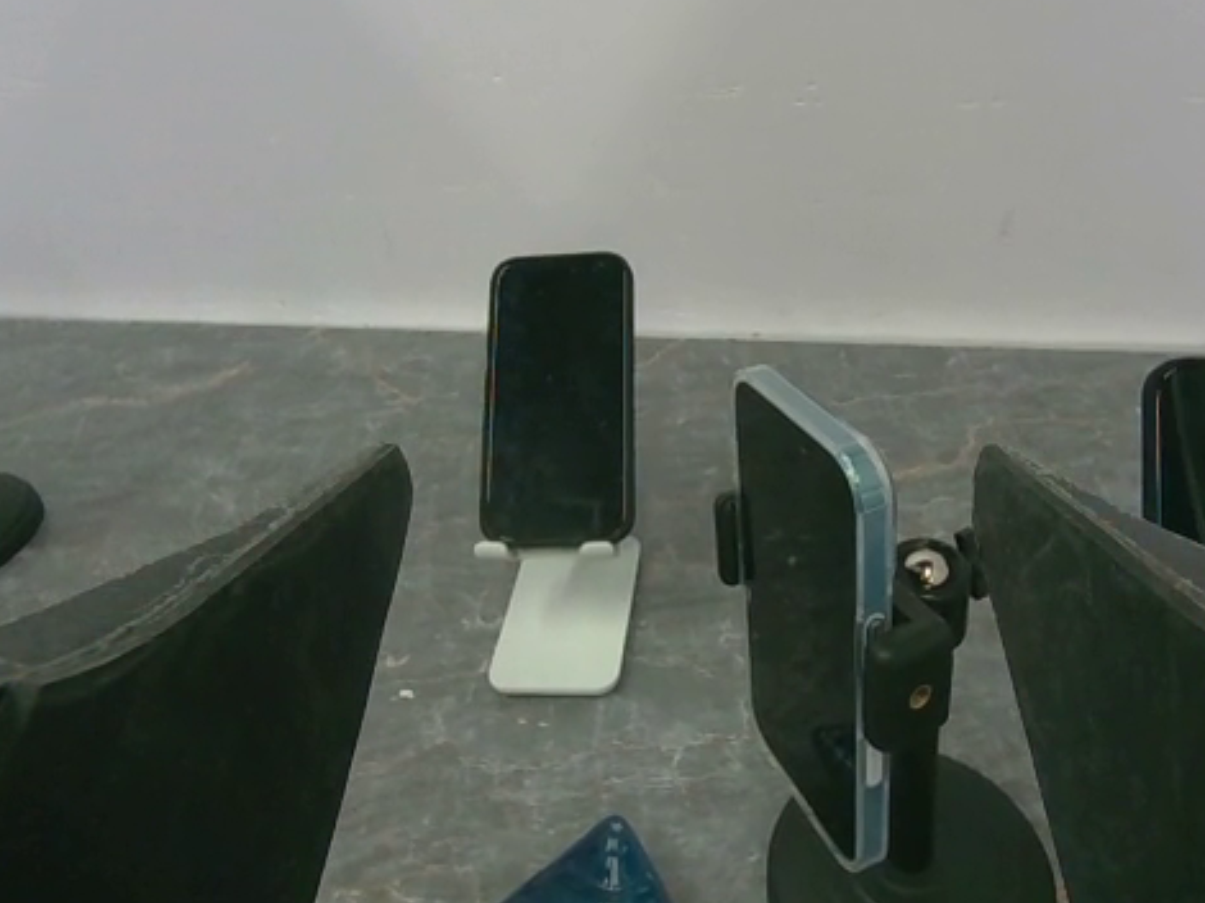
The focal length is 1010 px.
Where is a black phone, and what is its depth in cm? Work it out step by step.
Location: (560, 393)
Endpoints: (557, 255), (557, 545)
Apparent size = 545 − 255 = 290 px
Physical size ≈ 14.7 cm
Distance = focal length × physical size / apparent size = 1010 × 14.7 / 290 = 51.2 cm
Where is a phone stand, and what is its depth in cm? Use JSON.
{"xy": [965, 878], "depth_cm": 38.3}
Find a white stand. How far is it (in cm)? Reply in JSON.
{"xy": [565, 624], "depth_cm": 52.3}
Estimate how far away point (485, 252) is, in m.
0.811
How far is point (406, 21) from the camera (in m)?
0.724
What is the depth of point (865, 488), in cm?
24.8
